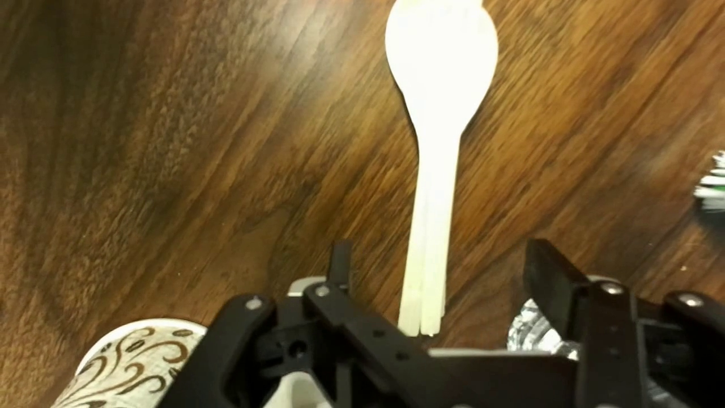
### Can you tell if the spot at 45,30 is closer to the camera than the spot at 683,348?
No.

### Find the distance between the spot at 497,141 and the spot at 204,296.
153 millimeters.

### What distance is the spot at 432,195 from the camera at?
185 millimeters.

